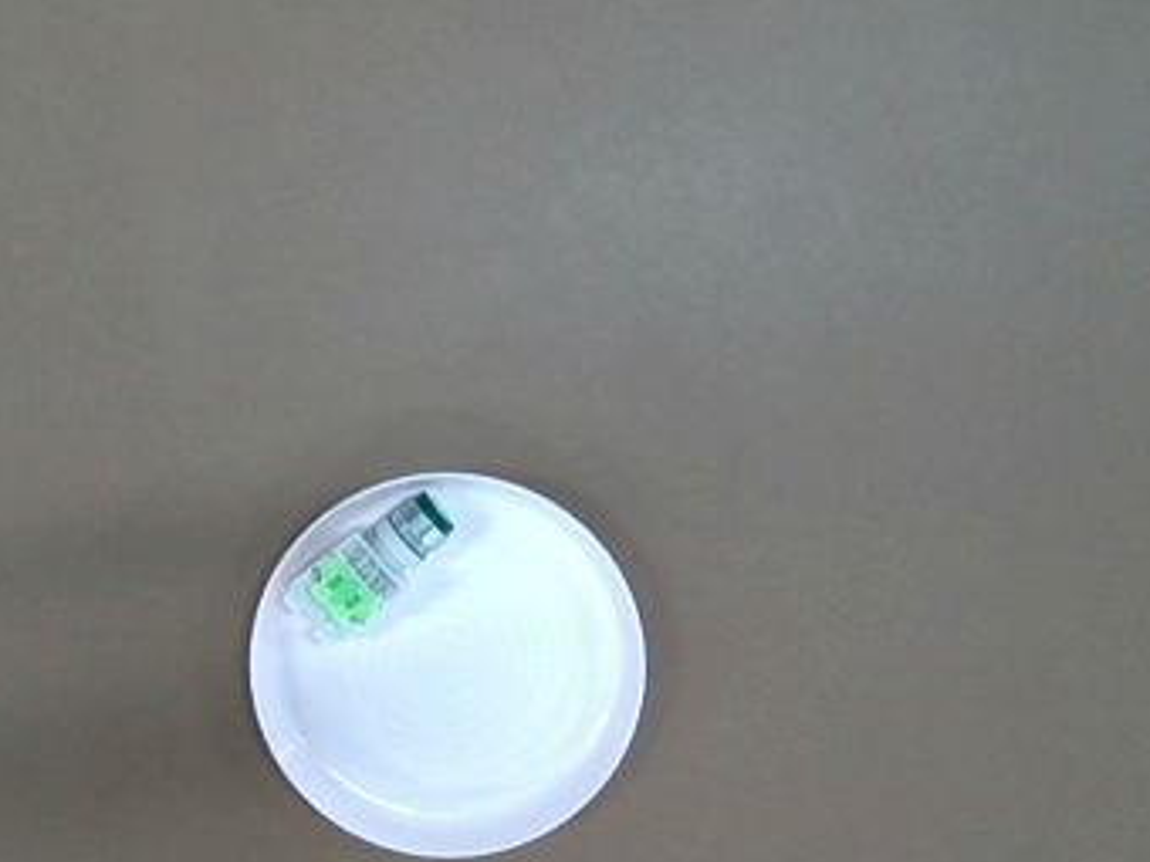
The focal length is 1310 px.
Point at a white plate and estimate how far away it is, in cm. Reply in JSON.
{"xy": [454, 728], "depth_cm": 62.7}
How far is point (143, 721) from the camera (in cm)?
63.5
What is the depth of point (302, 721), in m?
0.627
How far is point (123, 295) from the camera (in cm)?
60.6
